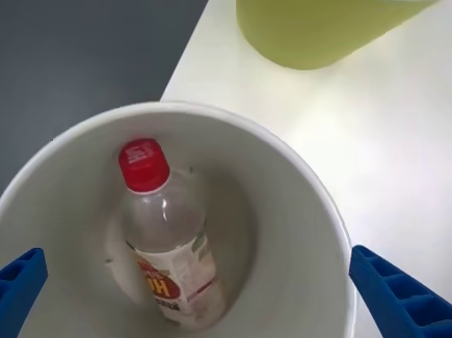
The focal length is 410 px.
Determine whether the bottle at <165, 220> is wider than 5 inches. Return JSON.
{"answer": false}

